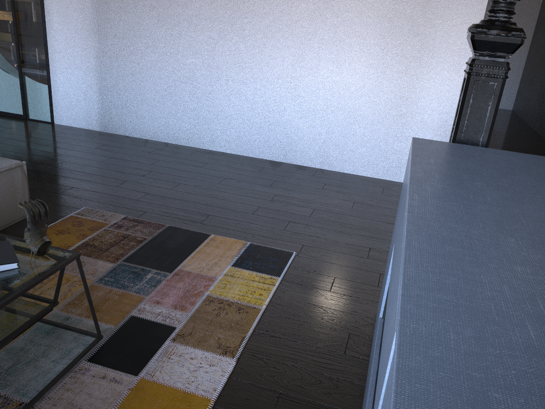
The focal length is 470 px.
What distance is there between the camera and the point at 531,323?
2.41 feet

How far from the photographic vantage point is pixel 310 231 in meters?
3.01

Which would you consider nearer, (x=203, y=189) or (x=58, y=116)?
(x=203, y=189)

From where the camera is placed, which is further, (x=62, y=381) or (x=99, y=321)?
(x=99, y=321)

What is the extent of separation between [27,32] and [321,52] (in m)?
3.00

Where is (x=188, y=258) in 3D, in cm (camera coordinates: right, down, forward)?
(-45, 27, 253)

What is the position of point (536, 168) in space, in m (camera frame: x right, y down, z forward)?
(0.91, -0.13, 1.63)

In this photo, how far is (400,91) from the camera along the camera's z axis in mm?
3899

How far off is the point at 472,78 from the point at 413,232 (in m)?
1.22

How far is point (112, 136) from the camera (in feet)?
15.4

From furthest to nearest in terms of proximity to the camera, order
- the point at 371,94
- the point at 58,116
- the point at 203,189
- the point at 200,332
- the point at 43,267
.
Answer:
the point at 58,116, the point at 371,94, the point at 203,189, the point at 200,332, the point at 43,267

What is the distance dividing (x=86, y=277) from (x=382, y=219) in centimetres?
198

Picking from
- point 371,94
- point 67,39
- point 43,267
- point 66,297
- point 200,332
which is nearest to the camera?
point 43,267

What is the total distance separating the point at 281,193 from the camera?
3.61 metres

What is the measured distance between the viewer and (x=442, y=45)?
12.1 feet

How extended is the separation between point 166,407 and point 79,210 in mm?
1768

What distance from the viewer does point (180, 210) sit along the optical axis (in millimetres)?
3139

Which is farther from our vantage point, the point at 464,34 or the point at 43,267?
the point at 464,34

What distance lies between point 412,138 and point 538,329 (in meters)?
1.28

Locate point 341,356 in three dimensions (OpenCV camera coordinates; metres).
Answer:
(0.28, 0.60, 1.91)

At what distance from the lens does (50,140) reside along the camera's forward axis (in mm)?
4375

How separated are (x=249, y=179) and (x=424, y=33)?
1793 millimetres

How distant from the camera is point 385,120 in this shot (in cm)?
401
